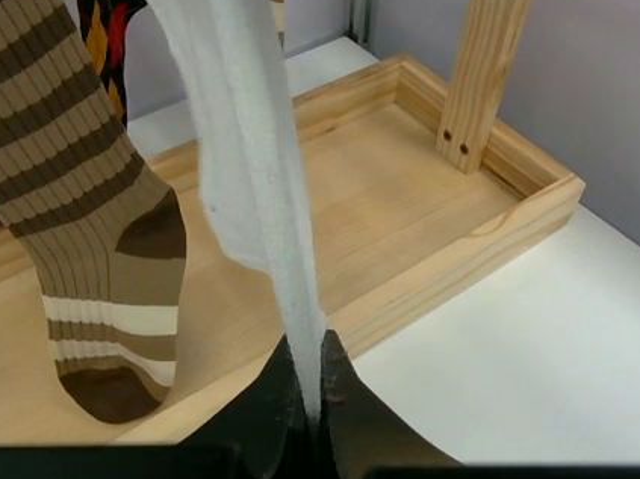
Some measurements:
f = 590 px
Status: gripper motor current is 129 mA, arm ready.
1. Give the depth of the spot at 628,95 relative to the camera. Give it in centimetres.
52.5
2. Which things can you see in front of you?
Striped brown sock, white cloth item, colorful patterned fabric, wooden rack, gripper jaws
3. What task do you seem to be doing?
Handling socks on a wooden rack
4. Which one is more distant from the lens: the spot at 138,142 or the white sock at 247,135?
spot at 138,142
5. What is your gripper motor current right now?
My gripper motor current is 129 mA.
6. Find the depth of the spot at 465,408. Give it in centimetres.
41.4
7. does the camera sit more than 70 centimetres from the spot at 537,404
No
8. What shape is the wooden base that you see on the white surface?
It is a shallow rectangular tray with raised edges.
